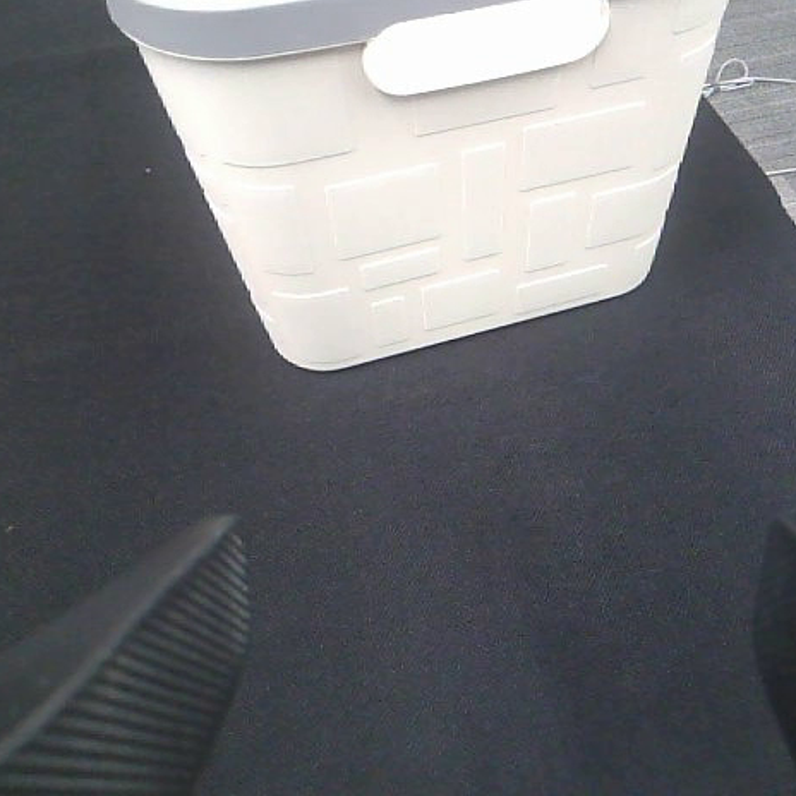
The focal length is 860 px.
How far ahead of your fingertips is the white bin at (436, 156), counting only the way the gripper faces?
247 millimeters along the approach axis.
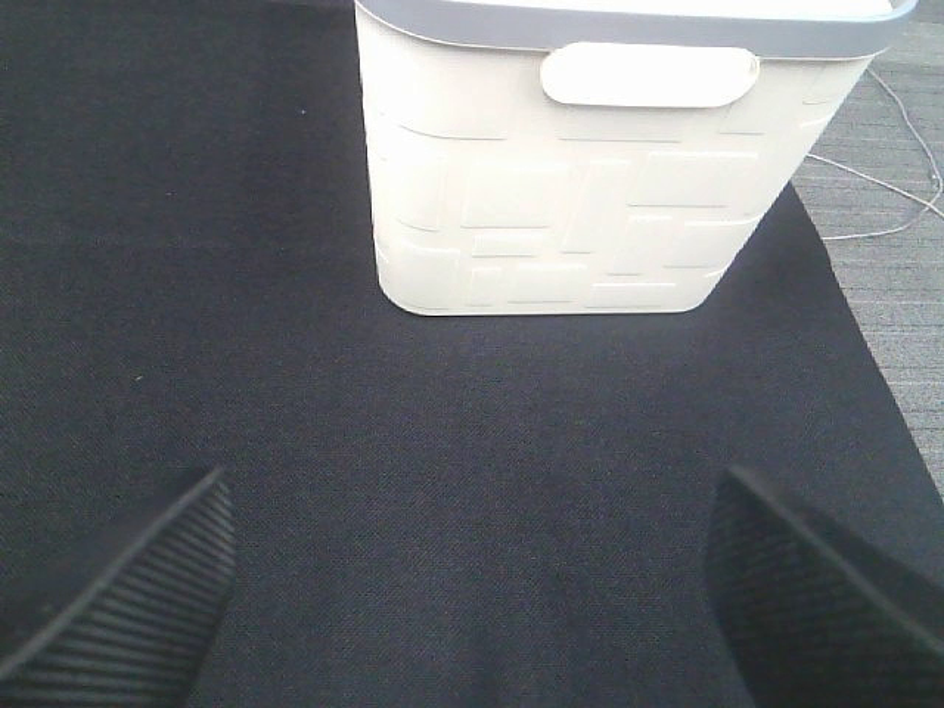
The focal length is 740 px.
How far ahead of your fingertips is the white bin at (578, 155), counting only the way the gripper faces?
244 millimeters along the approach axis.
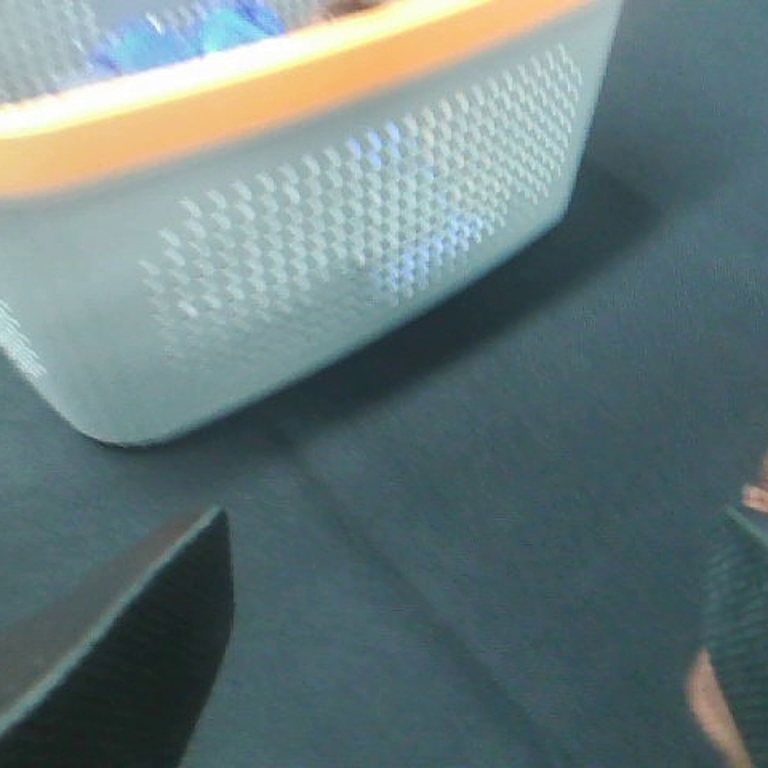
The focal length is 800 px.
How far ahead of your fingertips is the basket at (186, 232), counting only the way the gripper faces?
184 millimeters along the approach axis.
